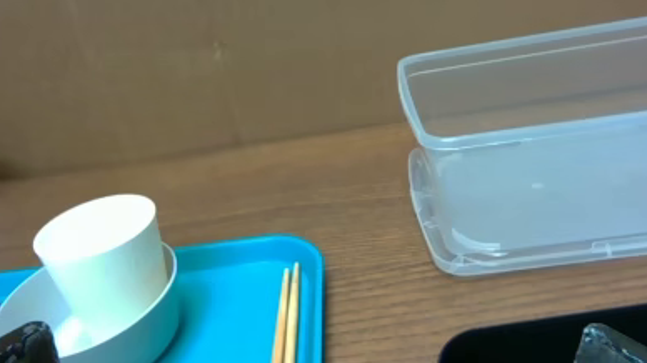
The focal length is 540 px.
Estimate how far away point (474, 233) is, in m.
0.366
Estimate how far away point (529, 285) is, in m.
0.354
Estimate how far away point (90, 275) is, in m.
0.322
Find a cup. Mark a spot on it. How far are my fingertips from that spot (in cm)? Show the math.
Where the fingertips would meet: pixel (312, 352), depth: about 9.5 cm
Cup: pixel (97, 245), depth: about 34.3 cm
Ahead = object depth - fingertip depth = 34.3 - 9.5 = 24.8 cm
Right of the fingertips: about -13.7 cm
Down from the fingertips: about 2.3 cm
Total distance = sqrt(ahead^2 + right^2 + down^2) = sqrt(24.8^2 + (-13.7)^2 + 2.3^2) = 28.4 cm
